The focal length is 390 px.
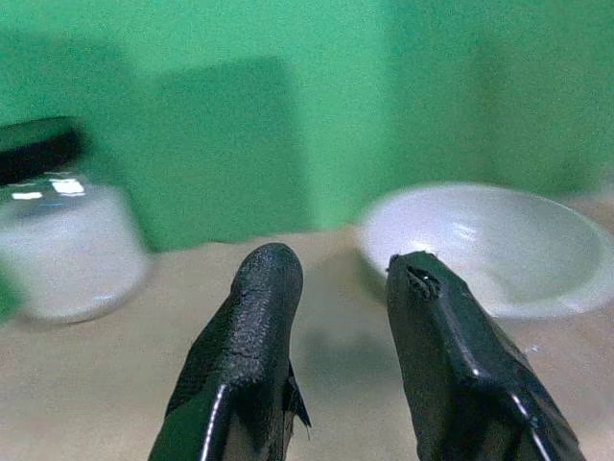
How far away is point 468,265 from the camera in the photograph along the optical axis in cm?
31.6

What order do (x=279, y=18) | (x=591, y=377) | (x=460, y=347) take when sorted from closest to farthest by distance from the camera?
(x=460, y=347), (x=591, y=377), (x=279, y=18)

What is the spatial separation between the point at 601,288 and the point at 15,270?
405mm

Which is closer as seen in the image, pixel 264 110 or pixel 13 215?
pixel 13 215

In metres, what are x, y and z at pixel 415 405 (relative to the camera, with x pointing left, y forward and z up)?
(-0.021, 0.079, -0.035)

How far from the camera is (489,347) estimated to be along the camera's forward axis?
0.206 feet

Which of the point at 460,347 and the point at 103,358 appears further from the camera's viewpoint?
the point at 103,358

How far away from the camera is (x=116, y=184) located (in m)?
0.354

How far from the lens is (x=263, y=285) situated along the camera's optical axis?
79mm

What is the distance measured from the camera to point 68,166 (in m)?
0.297

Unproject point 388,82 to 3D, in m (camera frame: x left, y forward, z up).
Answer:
(-0.065, 0.338, 0.128)

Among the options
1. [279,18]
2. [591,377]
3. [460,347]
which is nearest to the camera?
[460,347]

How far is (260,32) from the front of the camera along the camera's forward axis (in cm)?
31.5

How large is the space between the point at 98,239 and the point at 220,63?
17.7 centimetres

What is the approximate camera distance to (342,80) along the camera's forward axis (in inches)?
13.25

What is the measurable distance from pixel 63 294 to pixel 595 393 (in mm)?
386

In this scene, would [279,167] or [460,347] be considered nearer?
[460,347]

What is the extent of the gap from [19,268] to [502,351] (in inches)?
13.75

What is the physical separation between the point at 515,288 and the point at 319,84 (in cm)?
22.6

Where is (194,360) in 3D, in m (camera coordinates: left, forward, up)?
(0.020, 0.066, -0.022)

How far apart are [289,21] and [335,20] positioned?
0.121 ft

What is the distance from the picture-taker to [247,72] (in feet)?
1.081

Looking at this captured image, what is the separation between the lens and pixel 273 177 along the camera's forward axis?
0.378m
